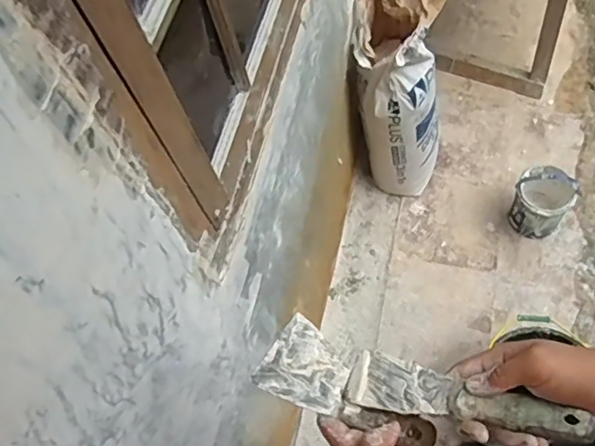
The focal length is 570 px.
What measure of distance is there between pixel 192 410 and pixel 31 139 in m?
0.45

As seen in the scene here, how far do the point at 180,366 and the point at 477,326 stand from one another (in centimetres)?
99.5

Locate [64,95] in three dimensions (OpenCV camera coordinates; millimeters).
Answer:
(-164, -91, 445)

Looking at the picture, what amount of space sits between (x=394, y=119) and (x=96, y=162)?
100.2cm

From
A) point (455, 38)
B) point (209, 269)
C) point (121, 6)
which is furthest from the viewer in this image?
point (455, 38)

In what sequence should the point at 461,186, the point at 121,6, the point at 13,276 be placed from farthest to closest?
the point at 461,186, the point at 121,6, the point at 13,276

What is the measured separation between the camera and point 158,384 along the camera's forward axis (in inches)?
25.70

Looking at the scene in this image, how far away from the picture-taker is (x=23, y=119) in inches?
16.05

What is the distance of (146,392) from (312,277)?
70.7 centimetres

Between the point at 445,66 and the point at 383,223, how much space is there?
614 millimetres

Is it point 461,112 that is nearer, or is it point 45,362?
point 45,362

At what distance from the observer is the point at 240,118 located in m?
0.80

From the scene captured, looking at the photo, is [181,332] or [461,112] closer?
[181,332]

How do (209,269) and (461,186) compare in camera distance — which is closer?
(209,269)

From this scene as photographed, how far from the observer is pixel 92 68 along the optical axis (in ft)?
1.56

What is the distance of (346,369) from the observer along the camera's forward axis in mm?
467

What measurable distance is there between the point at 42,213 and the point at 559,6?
5.383 feet

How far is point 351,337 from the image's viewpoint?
4.920 feet

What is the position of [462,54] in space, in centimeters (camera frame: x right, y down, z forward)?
(55.7, -56.3, 187.6)

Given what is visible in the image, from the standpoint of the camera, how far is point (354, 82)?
1.41 metres

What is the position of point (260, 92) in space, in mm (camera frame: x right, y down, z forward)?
(-49, -188, 852)

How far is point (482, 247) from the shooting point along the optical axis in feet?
5.15

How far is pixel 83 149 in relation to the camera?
0.47 metres
